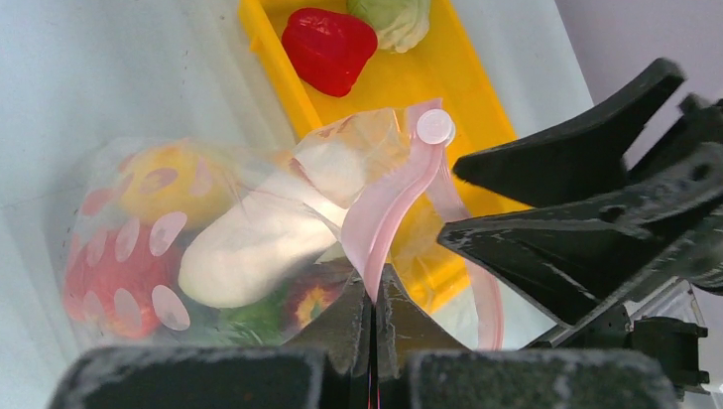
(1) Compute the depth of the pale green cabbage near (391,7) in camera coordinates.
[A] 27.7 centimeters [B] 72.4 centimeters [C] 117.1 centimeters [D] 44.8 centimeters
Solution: D
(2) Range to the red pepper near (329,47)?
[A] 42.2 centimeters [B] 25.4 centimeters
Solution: A
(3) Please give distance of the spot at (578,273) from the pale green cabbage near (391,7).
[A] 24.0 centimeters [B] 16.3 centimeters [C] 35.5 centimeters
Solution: C
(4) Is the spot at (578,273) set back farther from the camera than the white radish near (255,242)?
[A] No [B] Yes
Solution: A
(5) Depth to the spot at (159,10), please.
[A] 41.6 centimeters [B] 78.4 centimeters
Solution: A
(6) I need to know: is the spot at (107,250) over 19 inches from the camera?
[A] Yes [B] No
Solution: B
